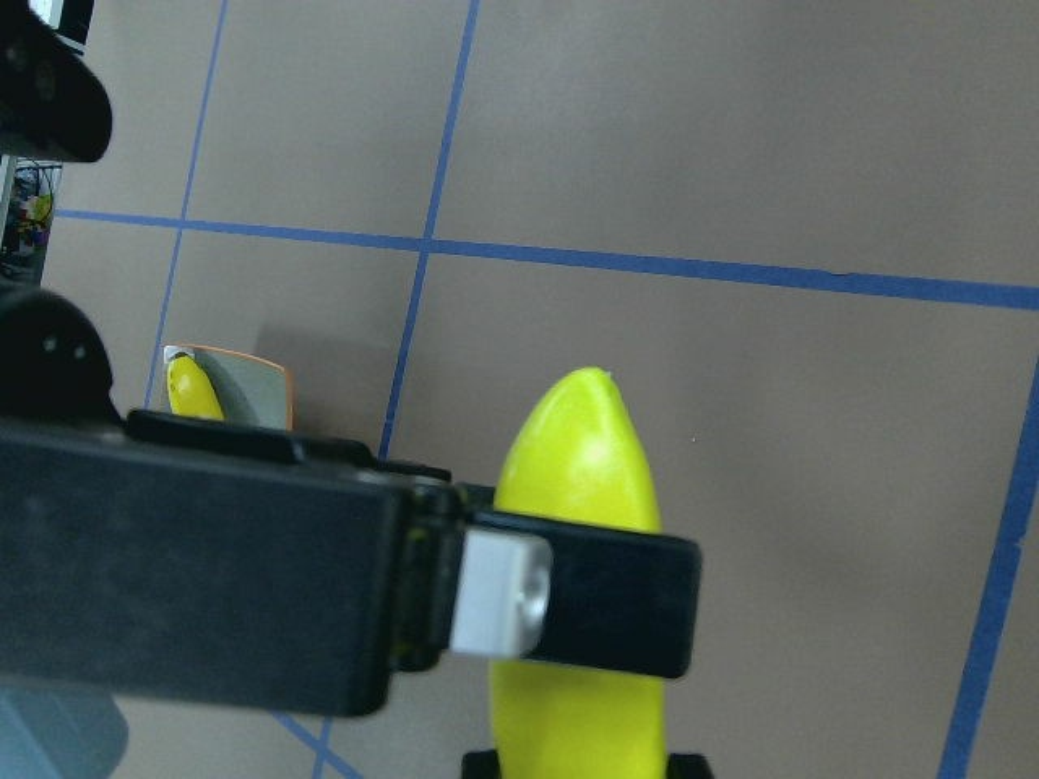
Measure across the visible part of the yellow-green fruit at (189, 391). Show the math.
True size ≈ 3.6 cm
Endpoints: (169, 400), (210, 383)
Size in pixels = √((210 − 169)² + (400 − 383)²) = 44 px
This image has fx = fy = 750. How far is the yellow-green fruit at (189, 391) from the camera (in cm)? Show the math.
Depth = focal length × true size ÷ size in pixels = 750 × 3.6 ÷ 44 = 61.4 cm
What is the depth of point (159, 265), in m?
0.845
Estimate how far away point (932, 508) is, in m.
0.337
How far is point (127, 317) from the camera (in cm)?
88.6
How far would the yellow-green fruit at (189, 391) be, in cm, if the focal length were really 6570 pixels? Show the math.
Depth = focal length × true size ÷ size in pixels = 6570 × 3.6 ÷ 44 = 537.5 cm
